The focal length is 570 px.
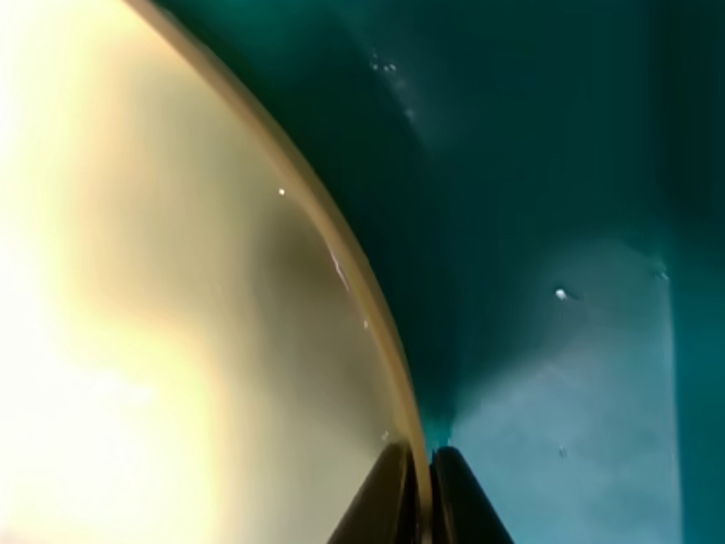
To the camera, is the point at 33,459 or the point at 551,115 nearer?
the point at 551,115

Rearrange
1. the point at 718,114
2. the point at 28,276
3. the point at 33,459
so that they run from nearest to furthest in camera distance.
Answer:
the point at 718,114, the point at 28,276, the point at 33,459

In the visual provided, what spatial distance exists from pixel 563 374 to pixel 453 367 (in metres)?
0.02

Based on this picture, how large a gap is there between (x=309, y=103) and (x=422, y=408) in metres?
0.06

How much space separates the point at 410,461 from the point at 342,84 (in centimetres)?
5.9

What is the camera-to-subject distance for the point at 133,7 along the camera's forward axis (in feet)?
0.30

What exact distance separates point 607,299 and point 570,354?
1.2 cm

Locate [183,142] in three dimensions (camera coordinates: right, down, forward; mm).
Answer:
(-29, -21, 97)

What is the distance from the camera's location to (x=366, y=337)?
0.335 ft

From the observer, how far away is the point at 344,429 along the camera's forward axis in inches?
4.34

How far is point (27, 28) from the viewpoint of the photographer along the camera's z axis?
0.10 m

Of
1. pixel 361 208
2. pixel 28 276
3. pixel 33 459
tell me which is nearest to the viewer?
pixel 361 208

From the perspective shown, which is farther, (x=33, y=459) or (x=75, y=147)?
(x=33, y=459)

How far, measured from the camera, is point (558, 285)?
0.292 feet

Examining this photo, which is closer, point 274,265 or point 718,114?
point 718,114

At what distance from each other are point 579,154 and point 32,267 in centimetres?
10.2

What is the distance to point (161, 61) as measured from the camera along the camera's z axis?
3.65 inches

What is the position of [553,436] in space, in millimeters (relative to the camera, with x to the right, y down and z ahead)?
(36, 31, 102)

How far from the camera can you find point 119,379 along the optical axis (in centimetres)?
12.1

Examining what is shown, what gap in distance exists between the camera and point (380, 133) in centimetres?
8.7

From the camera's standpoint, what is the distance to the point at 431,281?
0.10 metres

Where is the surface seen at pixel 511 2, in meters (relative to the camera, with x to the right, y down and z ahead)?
(0.020, -0.036, 0.074)

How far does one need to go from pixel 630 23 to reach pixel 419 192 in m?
0.04
